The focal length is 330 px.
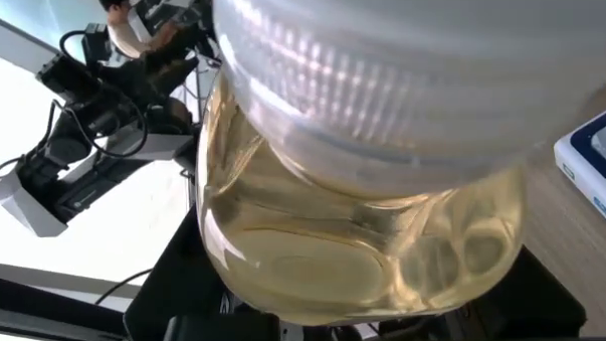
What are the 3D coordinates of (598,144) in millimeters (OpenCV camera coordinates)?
(286, -25, 320)

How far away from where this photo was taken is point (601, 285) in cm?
31.9

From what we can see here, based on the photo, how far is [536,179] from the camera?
0.393m

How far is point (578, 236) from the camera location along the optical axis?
1.133ft

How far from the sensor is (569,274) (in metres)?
0.337

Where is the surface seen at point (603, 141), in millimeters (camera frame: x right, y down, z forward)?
(289, -28, 318)

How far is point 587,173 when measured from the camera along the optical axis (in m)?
0.318

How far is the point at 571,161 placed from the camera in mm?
330

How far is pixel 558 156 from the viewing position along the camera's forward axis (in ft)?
1.134

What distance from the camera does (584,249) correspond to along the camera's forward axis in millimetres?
338

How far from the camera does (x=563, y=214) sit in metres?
0.362
